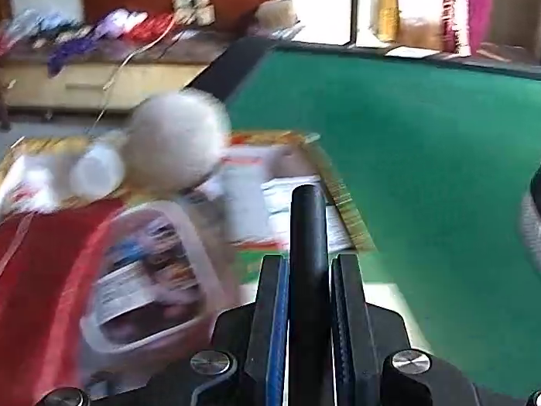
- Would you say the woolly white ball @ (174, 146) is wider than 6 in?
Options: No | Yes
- No
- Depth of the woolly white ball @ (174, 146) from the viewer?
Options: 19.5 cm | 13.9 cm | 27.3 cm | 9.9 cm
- 27.3 cm
